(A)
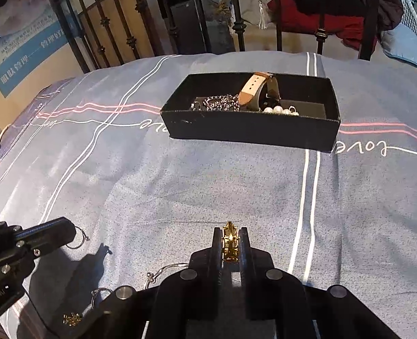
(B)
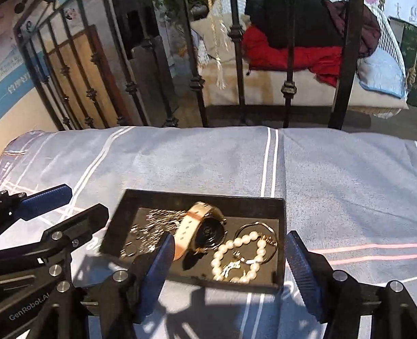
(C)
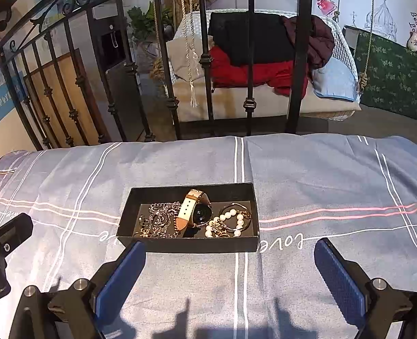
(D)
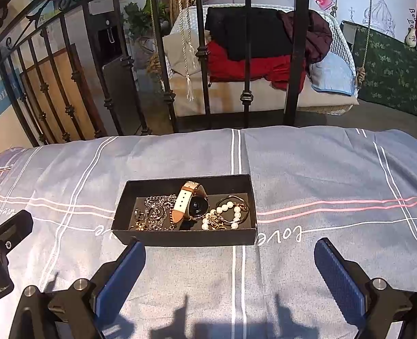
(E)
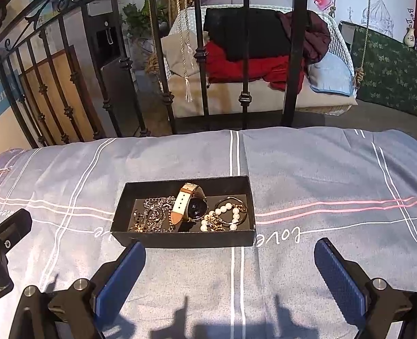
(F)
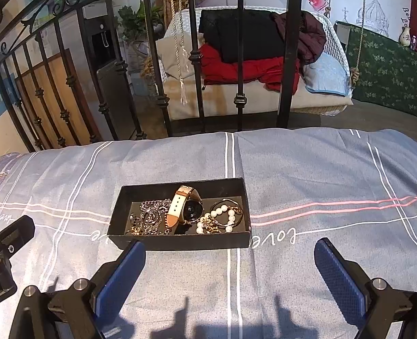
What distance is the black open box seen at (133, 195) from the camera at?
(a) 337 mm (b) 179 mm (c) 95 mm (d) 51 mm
(a)
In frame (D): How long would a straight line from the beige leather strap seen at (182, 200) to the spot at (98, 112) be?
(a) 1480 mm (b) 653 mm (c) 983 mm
(b)
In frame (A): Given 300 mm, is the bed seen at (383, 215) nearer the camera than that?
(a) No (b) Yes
(b)
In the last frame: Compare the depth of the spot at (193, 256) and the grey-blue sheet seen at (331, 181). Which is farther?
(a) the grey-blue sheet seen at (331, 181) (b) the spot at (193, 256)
(a)
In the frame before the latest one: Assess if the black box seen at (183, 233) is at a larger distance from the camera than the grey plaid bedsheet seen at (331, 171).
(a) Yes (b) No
(b)
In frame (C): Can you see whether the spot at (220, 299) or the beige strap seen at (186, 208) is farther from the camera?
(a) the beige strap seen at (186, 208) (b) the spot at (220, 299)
(a)
